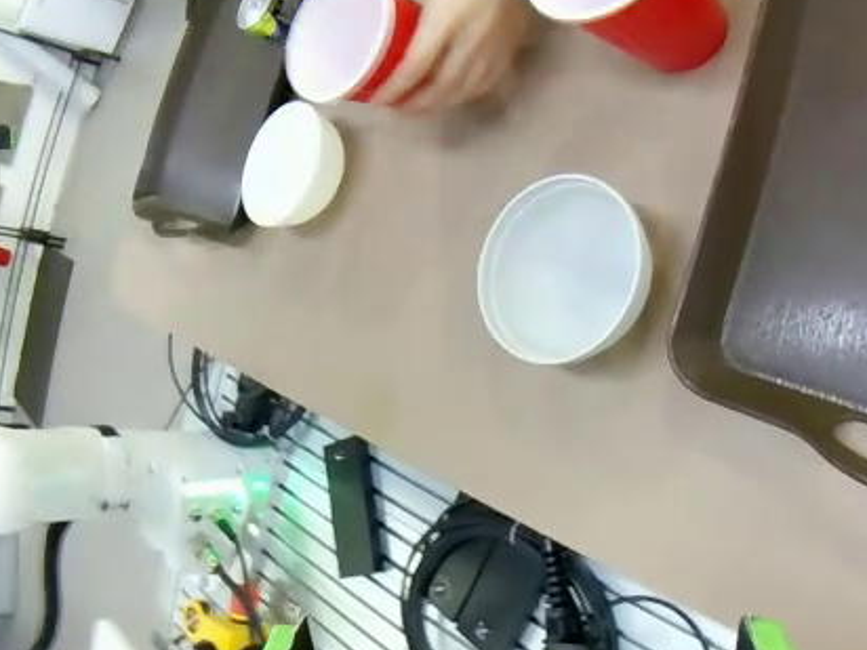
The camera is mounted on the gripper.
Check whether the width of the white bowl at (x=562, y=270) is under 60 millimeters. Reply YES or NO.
NO

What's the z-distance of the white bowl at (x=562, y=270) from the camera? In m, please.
0.48 meters

